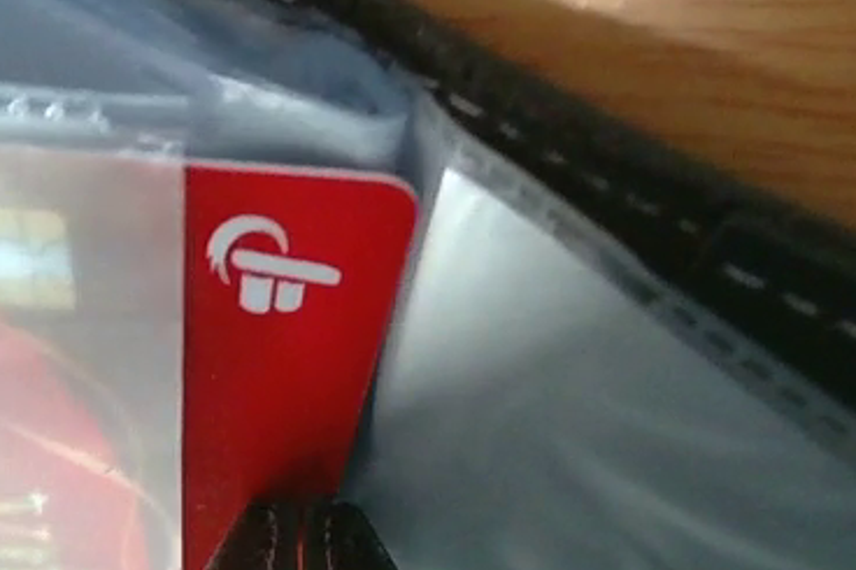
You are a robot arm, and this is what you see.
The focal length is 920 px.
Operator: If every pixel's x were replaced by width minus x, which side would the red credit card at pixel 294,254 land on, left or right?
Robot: Right
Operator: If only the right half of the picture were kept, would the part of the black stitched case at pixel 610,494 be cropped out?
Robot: No
